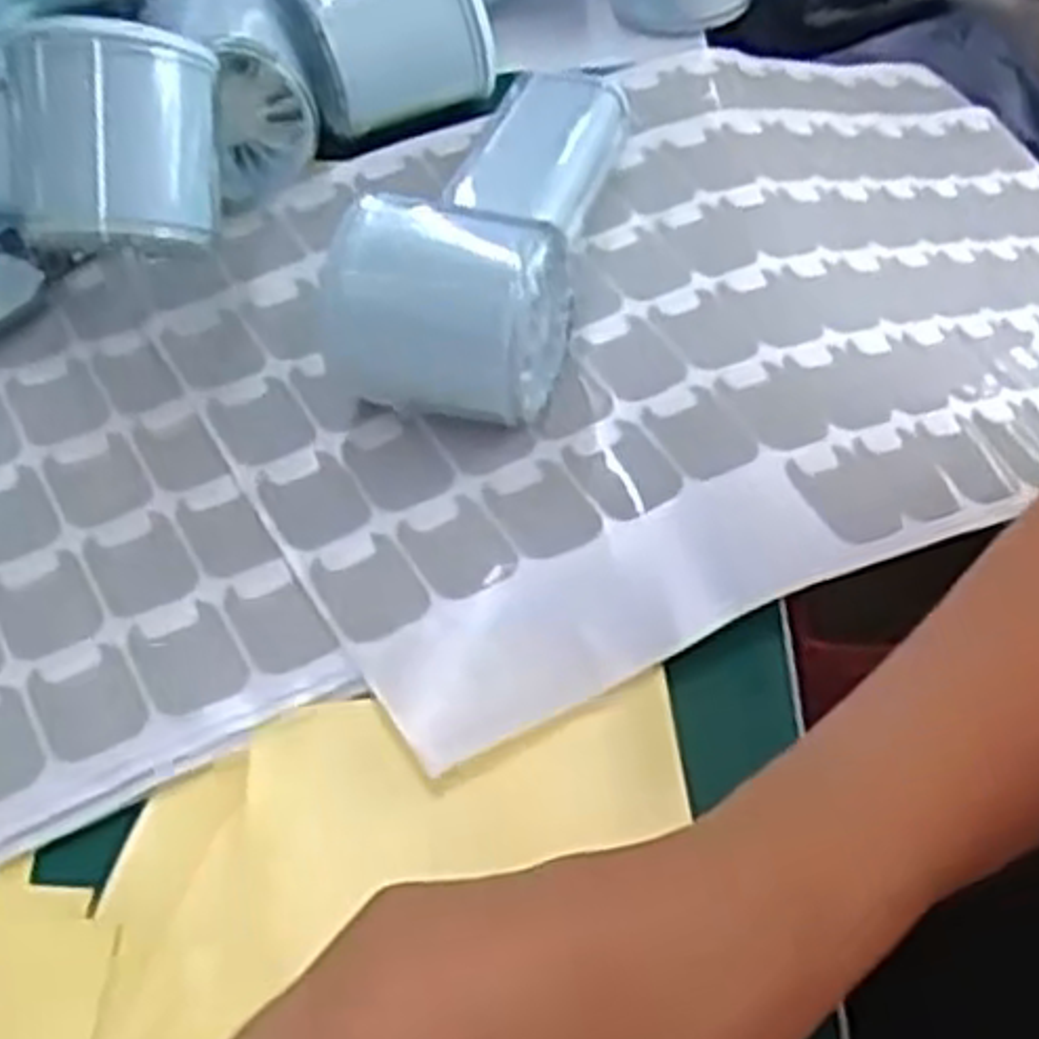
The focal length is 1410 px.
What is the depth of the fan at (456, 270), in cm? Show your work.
Endpoints: (531, 74), (438, 417)
True size ≈ 10.7 cm
Size in the image = √((531 − 438)² + (417 − 74)²) = 355 px
Distance = focal length × true size / size in the image = 1410 × 10.7 / 355 = 42.5 cm
